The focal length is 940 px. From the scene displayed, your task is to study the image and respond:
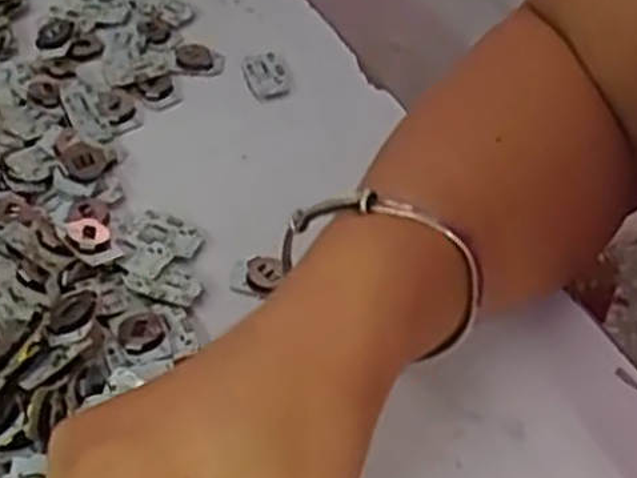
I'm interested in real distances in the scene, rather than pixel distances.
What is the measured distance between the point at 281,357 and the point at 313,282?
38 millimetres

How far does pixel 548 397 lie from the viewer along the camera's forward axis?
353mm

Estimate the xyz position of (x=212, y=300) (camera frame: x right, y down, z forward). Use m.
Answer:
(-0.043, 0.025, 0.373)

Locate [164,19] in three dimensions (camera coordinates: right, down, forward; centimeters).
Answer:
(-7.9, -11.1, 48.8)

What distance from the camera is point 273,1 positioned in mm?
509

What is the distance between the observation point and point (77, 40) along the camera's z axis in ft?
1.55

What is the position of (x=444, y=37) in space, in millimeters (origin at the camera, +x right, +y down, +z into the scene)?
(106, -171, 847)

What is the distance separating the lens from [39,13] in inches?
19.30

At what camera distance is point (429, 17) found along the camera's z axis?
0.83 meters

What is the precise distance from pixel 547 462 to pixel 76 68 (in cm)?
28.5

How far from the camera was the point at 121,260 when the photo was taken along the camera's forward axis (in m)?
0.37

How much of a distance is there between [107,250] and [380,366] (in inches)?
6.25

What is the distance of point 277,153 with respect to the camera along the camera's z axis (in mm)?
434

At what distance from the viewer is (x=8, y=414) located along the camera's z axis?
1.031 feet

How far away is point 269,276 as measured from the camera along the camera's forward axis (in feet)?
1.25
